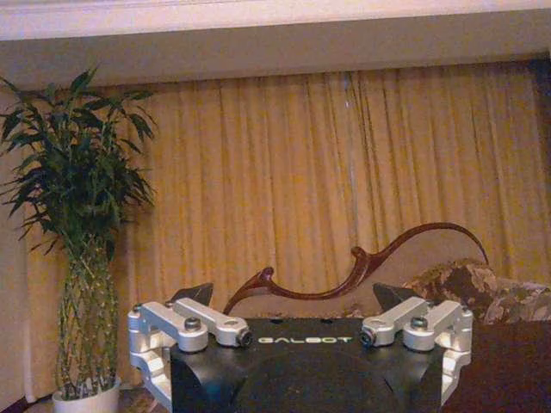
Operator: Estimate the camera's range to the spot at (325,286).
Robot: Somewhere near 2.595 metres.
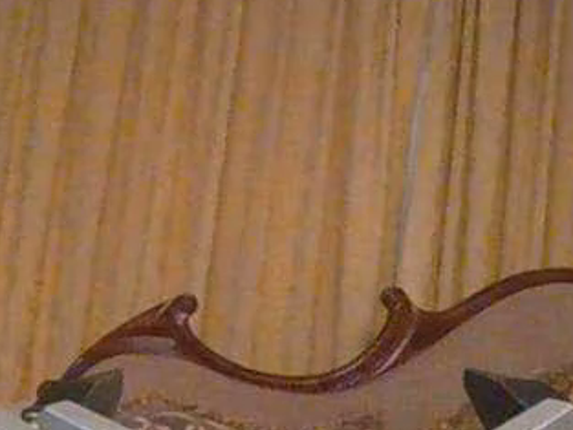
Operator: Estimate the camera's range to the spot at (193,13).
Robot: Somewhere near 2.416 metres.
